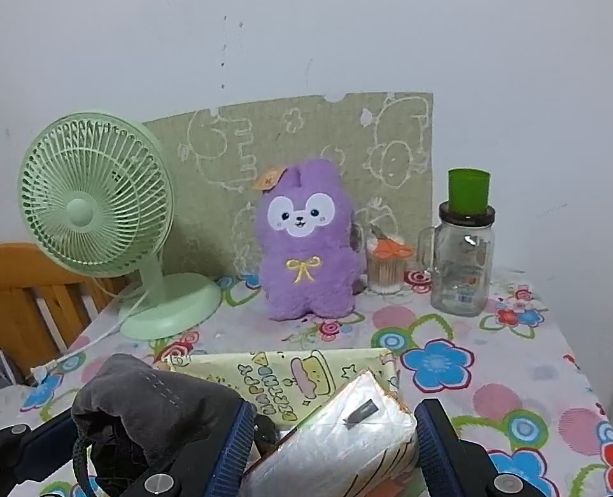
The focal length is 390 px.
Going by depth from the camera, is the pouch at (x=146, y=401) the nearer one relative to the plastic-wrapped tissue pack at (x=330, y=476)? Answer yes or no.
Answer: no
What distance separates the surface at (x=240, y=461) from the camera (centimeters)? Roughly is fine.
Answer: The surface at (x=240, y=461) sits about 9cm away.
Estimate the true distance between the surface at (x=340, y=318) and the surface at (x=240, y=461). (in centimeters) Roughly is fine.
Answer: 43cm or so.
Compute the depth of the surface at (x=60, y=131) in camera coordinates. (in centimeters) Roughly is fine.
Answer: Somewhere near 38cm.
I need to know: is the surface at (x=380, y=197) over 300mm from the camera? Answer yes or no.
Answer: yes
